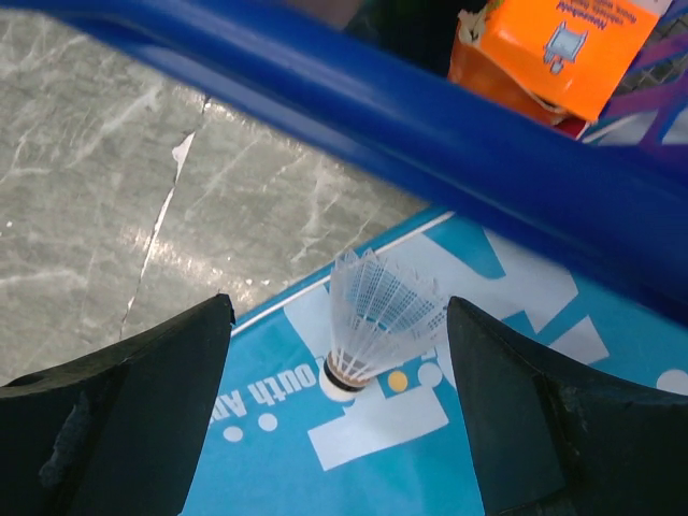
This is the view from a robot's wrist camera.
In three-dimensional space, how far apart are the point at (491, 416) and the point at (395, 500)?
17.1 cm
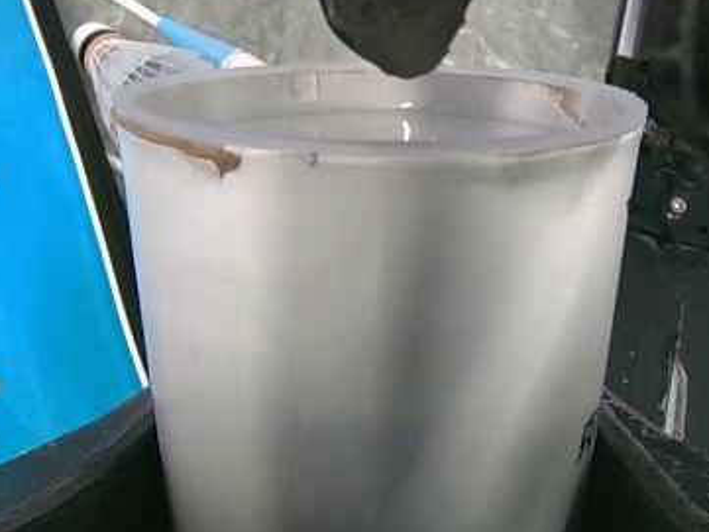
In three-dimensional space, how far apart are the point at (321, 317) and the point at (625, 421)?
5.9 cm
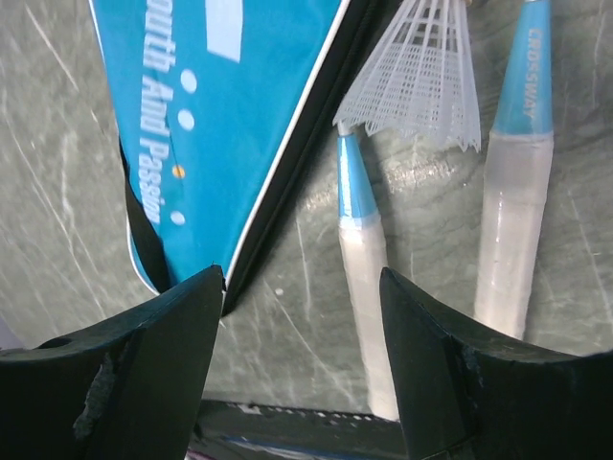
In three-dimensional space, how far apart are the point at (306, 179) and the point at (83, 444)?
18.5 cm
